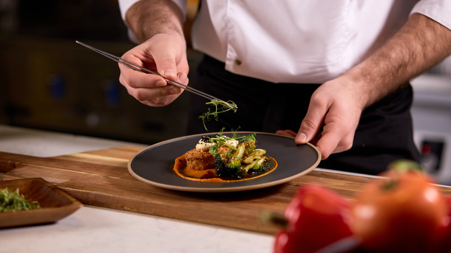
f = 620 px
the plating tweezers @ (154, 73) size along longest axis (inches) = 9.4
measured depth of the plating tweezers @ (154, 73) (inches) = 32.0
